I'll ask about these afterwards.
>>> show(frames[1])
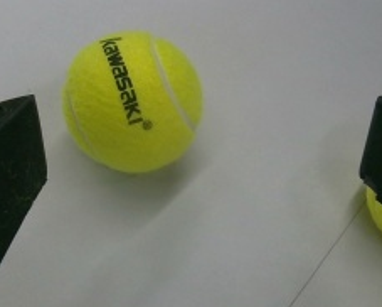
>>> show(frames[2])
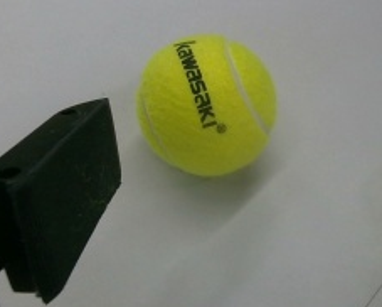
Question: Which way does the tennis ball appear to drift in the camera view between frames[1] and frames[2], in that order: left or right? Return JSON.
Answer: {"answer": "right"}

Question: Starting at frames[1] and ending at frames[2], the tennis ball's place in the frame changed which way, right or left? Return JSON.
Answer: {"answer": "right"}

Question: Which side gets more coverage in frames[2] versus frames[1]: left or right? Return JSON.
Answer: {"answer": "left"}

